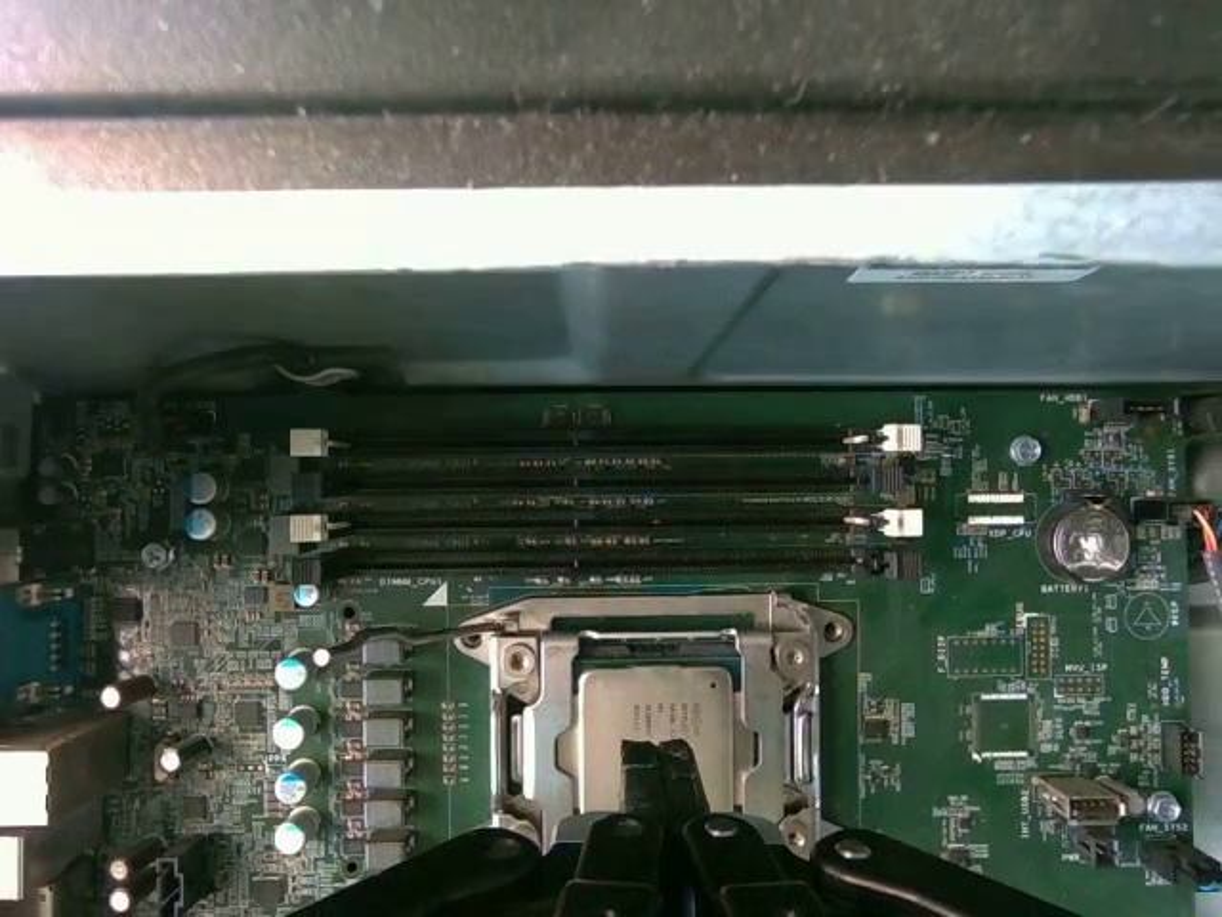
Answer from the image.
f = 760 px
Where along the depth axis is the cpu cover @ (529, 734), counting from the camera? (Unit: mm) 188
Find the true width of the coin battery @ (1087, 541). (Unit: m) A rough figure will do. 0.02
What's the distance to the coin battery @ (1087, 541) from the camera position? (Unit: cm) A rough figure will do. 19
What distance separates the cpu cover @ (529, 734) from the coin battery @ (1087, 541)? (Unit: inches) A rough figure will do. 6
